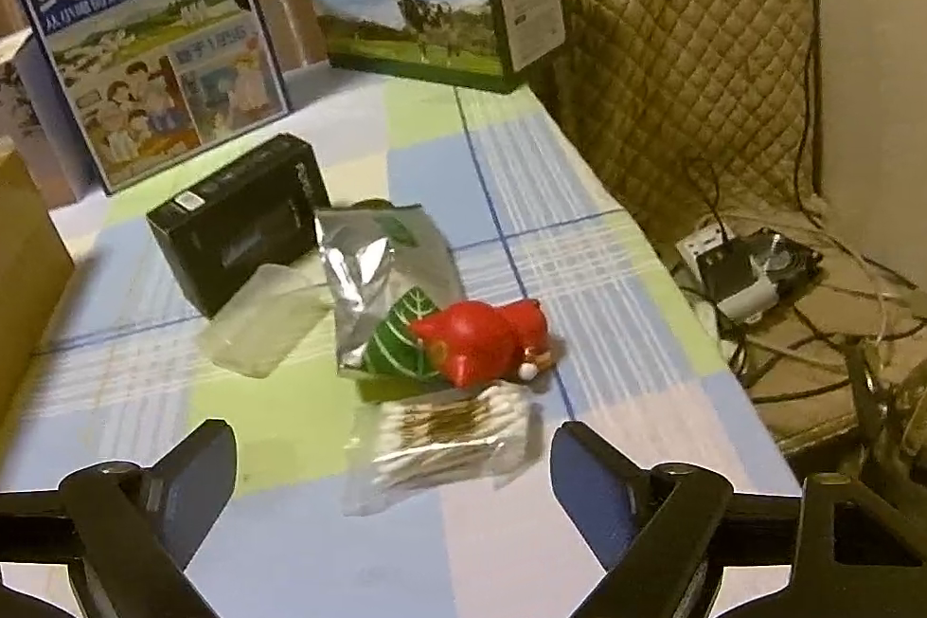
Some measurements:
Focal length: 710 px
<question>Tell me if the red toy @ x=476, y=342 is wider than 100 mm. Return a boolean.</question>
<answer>false</answer>
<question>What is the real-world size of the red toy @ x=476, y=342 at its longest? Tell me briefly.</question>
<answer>Probably 68 mm.</answer>
